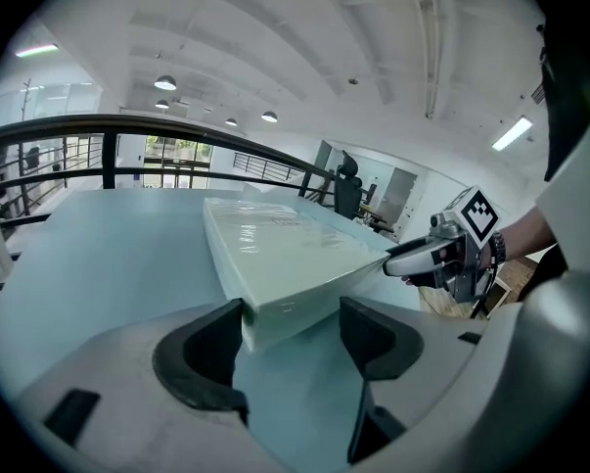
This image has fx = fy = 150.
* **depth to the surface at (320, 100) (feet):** 13
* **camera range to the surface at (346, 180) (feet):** 4
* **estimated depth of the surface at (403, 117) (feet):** 9
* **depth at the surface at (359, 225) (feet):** 3
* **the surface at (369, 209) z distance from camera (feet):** 7
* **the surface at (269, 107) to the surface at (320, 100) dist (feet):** 8
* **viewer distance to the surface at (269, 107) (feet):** 17
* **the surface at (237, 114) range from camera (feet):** 18
